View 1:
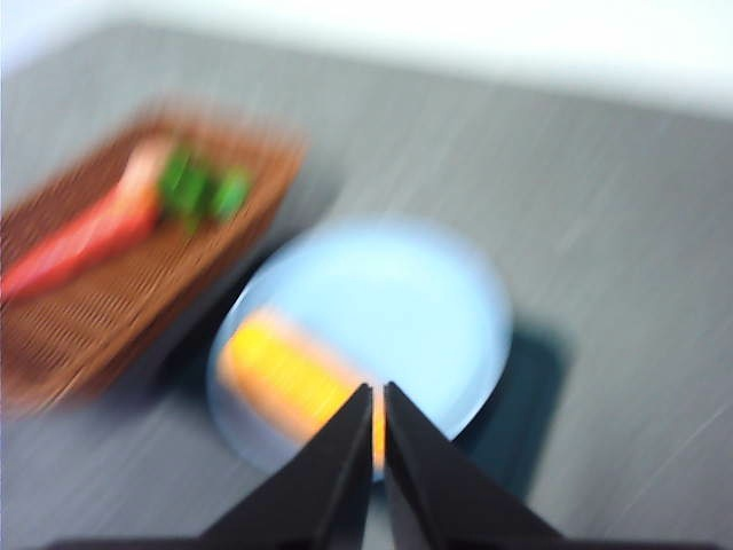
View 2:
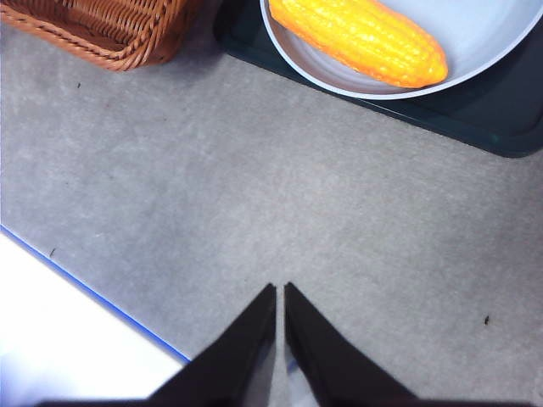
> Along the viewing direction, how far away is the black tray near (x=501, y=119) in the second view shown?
25.8 cm.
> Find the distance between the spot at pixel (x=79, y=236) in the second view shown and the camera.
About 33.9 cm.
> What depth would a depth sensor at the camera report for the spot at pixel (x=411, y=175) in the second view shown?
It's about 27.0 cm away.
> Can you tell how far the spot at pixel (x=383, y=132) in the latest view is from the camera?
I'd say 28.1 cm.
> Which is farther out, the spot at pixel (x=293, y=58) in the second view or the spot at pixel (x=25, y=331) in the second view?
It's the spot at pixel (x=25, y=331) in the second view.
